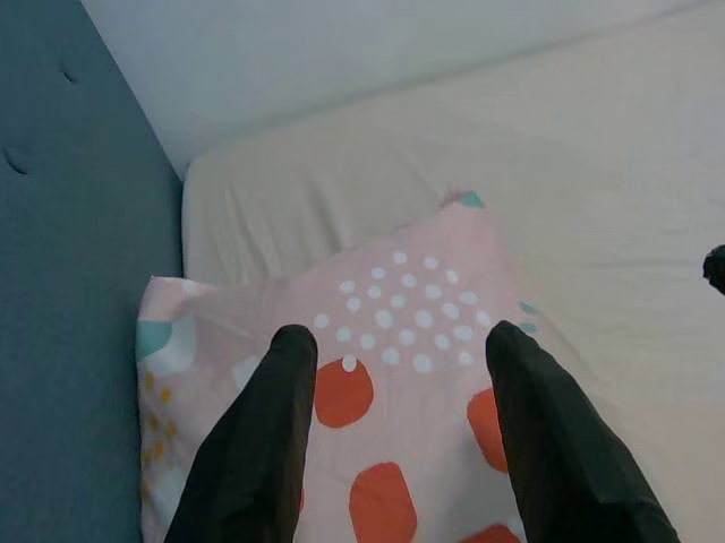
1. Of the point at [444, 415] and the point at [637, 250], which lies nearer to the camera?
The point at [444, 415] is closer.
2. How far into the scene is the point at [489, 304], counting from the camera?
35.6 centimetres, roughly.
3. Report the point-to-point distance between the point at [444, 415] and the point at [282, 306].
Best guess: 14.9 centimetres.
